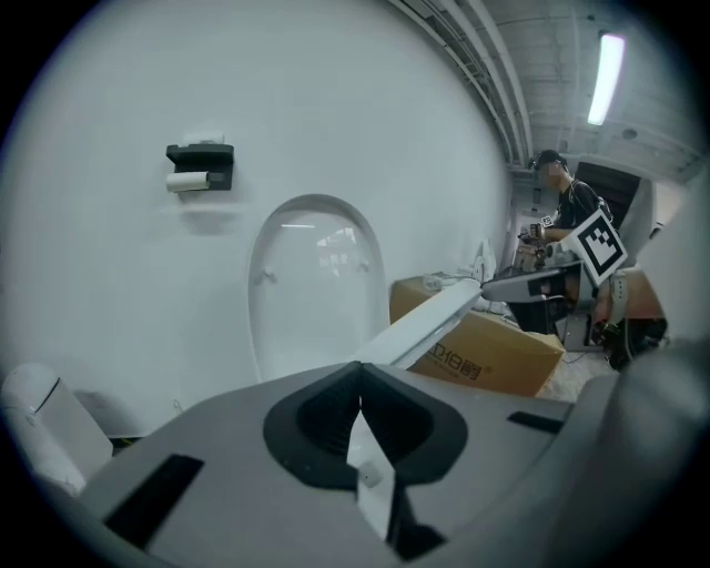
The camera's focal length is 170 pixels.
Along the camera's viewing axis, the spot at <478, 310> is 59.8 centimeters out.
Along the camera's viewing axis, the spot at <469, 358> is 57.9 centimeters out.
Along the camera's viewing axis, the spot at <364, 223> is 43.1 centimeters out.
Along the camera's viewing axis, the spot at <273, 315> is 33.2 centimeters out.
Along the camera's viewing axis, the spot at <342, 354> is 45.8 centimeters out.
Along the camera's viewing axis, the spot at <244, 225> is 42.5 centimeters out.
